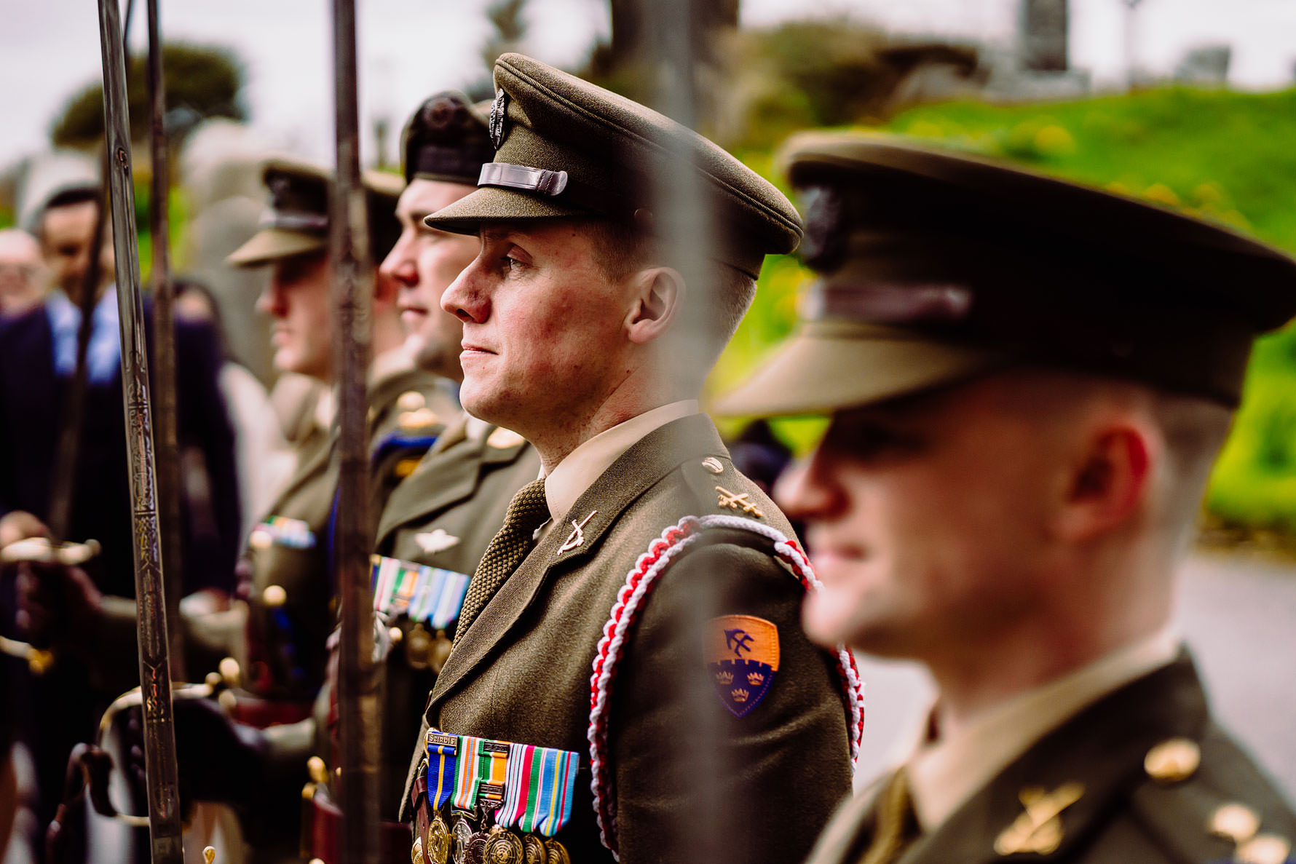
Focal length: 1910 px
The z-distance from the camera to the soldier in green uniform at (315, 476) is 2.30 metres.
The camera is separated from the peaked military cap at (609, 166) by 1.54 metres.
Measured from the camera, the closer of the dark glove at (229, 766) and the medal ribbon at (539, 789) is the medal ribbon.
